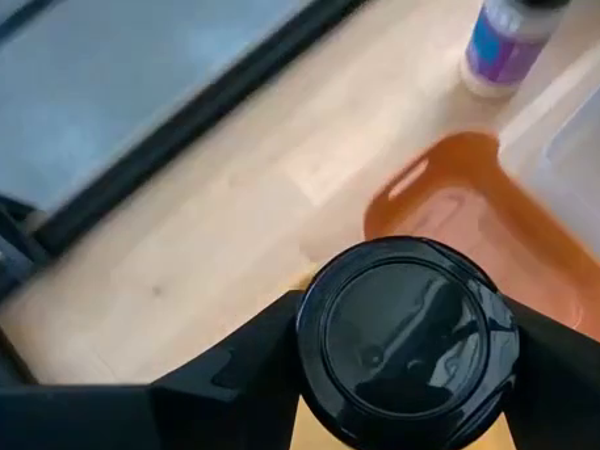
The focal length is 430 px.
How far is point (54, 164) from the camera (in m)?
1.245
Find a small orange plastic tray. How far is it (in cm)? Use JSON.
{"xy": [519, 256], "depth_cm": 28.7}
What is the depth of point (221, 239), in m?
0.302
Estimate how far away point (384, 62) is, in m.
0.327
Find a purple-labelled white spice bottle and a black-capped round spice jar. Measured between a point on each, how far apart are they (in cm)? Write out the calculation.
Purple-labelled white spice bottle: pixel (503, 47), depth ~ 25.9 cm
Black-capped round spice jar: pixel (406, 348), depth ~ 8.2 cm
Gap across the image ~ 16.3 cm
Depth gap = 25.9 - 8.2 = 17.7 cm
Straight-line distance = sqrt(gap across the image**2 + depth gap**2) = sqrt(16.3**2 + 17.7**2) = 24.1 cm
